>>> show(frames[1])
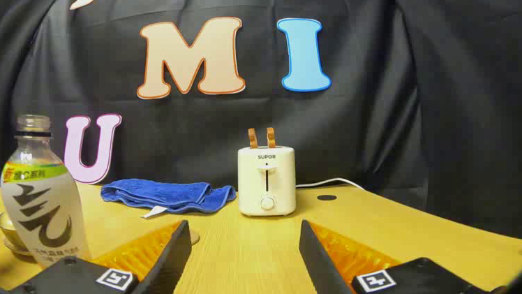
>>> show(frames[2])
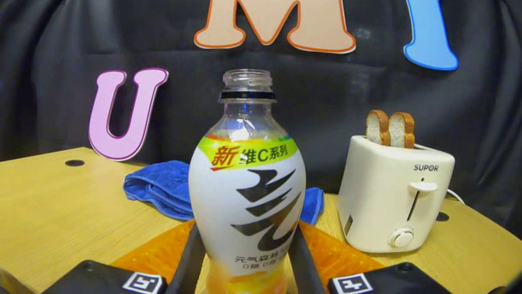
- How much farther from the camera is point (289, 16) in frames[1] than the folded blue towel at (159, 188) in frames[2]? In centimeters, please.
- 27.8 cm
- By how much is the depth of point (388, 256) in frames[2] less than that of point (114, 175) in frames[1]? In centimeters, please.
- 43.5 cm
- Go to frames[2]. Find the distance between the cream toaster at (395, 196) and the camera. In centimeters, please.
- 21.5 cm
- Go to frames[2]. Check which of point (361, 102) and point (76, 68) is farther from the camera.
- Point (76, 68)
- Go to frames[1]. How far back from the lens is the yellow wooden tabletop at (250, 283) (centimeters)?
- 21.6 cm
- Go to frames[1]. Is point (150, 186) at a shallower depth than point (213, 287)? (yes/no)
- No
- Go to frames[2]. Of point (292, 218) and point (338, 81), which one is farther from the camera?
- Point (338, 81)
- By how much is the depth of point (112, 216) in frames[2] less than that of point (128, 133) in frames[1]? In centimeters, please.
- 39.2 cm
